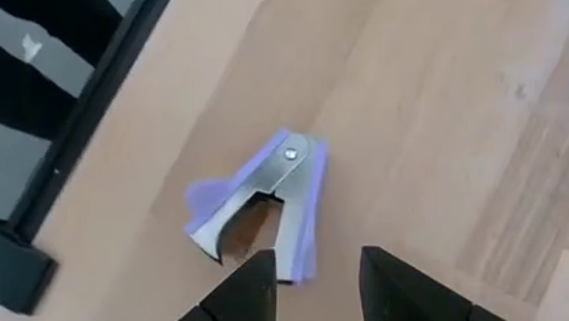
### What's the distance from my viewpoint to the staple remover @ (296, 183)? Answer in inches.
6.2 in

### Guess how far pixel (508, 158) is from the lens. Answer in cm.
15.5 cm

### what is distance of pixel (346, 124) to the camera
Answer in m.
0.173 m

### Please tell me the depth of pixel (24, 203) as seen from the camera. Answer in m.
0.200 m

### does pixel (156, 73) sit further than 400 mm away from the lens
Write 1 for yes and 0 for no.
0

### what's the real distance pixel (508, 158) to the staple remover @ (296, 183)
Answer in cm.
7.3 cm

